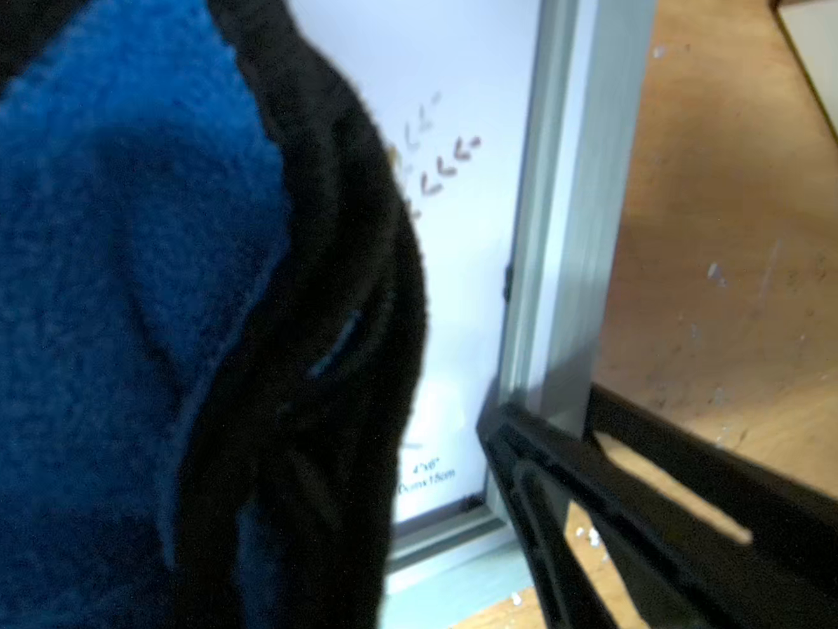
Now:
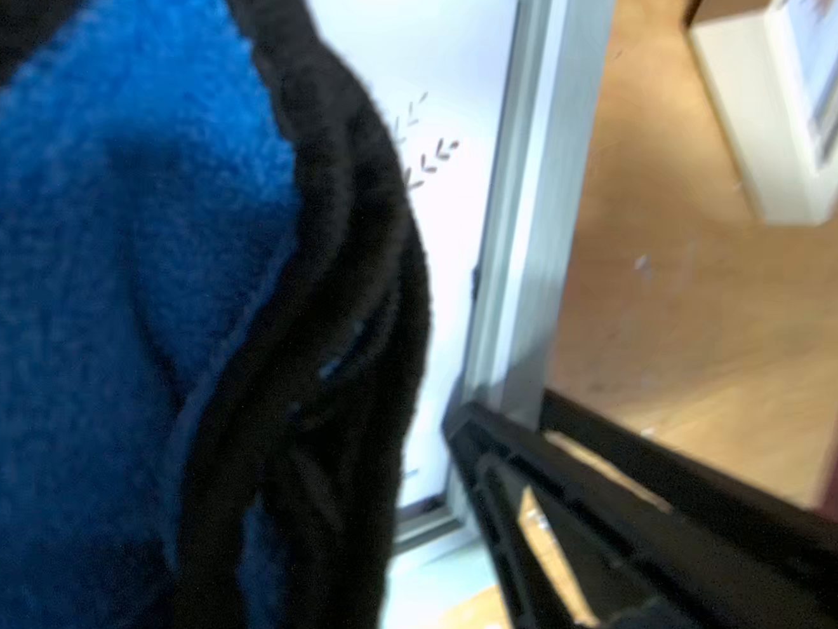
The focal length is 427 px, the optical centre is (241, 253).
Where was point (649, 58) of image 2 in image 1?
[725, 49]
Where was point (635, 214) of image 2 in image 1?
[707, 217]
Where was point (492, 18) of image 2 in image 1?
[534, 32]
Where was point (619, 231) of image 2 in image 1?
[687, 237]
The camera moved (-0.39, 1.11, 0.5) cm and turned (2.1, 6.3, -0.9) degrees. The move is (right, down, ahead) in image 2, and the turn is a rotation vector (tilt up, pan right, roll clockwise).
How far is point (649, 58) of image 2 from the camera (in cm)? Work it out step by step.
Same point in image 1: (725, 49)
Lens distortion: small, but non-square pixels can throw off triangulation
Depth ≈ 15.9 cm
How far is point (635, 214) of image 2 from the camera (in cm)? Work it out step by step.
Same point in image 1: (707, 217)
Lens distortion: small
With the camera's turn undone = (707, 217) rotated by (-2.1, -6.3, 0.9) degrees = (614, 242)
Disparity in y = 242 - 214 = 28 px
Pixels from centre = 242 - 253 = -11 px
Depth = (focal length * move down - pixels from centre * move ahead) / disparity = (427 * 1.11 - (-11) * 0.5) / 28 = (473.97 - (-5.5)) / 28 = 479.47 / 28 = 17.1 cm
